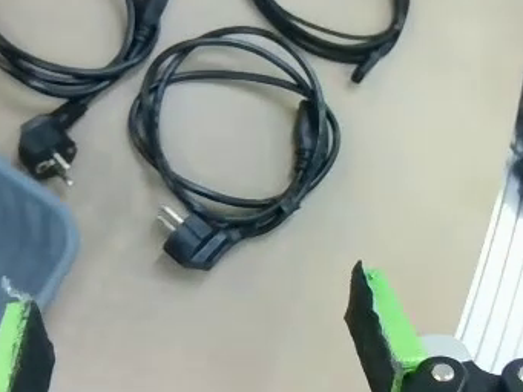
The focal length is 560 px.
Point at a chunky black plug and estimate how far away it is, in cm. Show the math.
Pixel: (45, 152)
Endpoints: (21, 134), (75, 144)
Apparent size = √((75 − 21)² + (144 − 134)²) = 55 px
Physical size ≈ 3.8 cm
Depth = focal length × physical size ÷ apparent size = 560 × 3.8 ÷ 55 = 38.7 cm
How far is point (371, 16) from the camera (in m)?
0.50
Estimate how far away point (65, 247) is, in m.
0.26
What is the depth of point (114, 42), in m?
0.43
